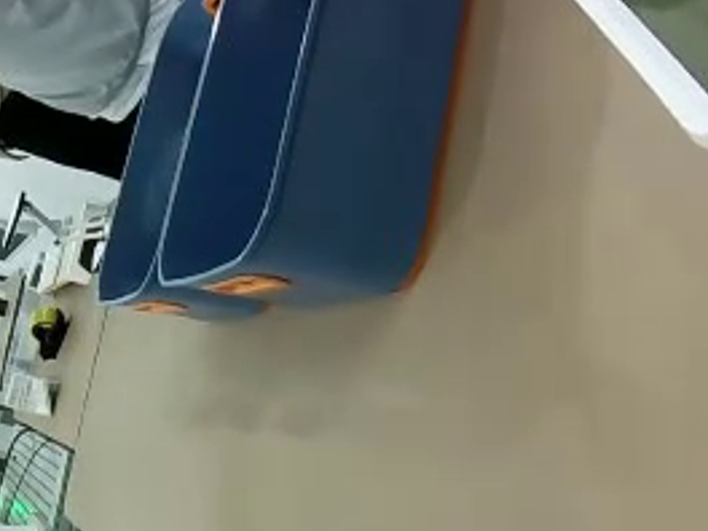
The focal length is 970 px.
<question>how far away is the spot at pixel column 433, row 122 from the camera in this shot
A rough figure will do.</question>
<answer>Around 53 cm</answer>
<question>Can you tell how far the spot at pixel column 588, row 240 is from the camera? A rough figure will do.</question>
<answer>Around 40 cm</answer>
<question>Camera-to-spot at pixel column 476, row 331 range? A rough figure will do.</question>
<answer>Around 46 cm</answer>
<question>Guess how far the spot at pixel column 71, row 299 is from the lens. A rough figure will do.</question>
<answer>Around 241 cm</answer>
